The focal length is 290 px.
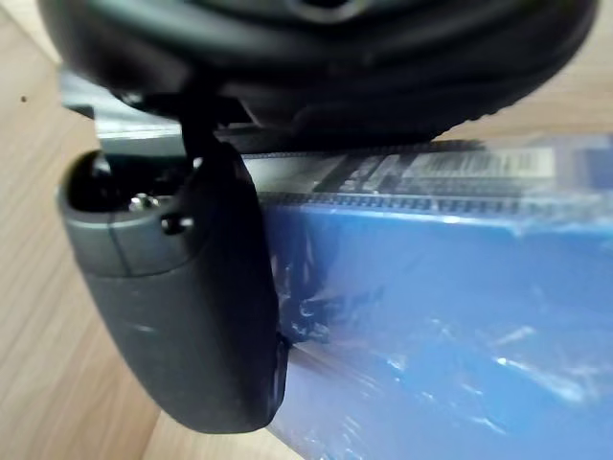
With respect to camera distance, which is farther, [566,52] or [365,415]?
[365,415]

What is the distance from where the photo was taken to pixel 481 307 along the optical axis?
6.1cm

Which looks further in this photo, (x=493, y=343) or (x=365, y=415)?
(x=365, y=415)

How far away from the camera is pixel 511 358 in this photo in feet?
0.206

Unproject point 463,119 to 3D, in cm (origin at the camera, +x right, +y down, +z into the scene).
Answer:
(3.2, -2.4, 6.2)

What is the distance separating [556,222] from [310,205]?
0.155ft

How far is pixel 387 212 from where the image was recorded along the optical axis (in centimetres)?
6.1

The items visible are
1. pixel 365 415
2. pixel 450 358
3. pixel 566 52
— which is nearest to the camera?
pixel 566 52

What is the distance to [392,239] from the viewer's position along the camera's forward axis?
0.206ft

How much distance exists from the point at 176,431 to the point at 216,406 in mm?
338

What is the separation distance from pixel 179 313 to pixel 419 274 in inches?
2.04

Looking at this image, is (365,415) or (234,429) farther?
(365,415)

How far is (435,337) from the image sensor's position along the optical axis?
7.1 cm

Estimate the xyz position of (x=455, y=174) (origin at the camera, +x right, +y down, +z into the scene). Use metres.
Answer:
(0.032, -0.013, 0.064)

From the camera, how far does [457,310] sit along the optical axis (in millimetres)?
65

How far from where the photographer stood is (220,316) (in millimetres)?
62

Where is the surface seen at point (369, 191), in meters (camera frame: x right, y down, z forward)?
(0.013, -0.010, 0.067)

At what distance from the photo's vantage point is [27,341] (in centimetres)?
23.8

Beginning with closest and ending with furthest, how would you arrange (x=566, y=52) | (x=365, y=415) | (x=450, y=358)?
(x=566, y=52), (x=450, y=358), (x=365, y=415)

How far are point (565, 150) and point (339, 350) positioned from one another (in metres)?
0.076

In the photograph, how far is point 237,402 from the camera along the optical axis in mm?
70

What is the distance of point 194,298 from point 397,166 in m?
0.054

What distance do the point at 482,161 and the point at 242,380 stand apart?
2.93 inches
